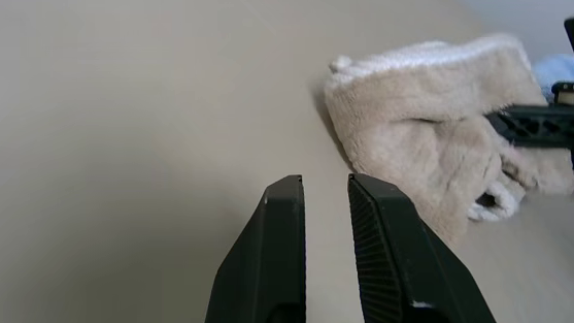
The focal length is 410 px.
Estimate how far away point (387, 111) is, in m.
0.214
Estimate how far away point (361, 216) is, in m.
0.084
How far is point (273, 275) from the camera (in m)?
0.063
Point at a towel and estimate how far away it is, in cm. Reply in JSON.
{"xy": [408, 106], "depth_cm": 21.7}
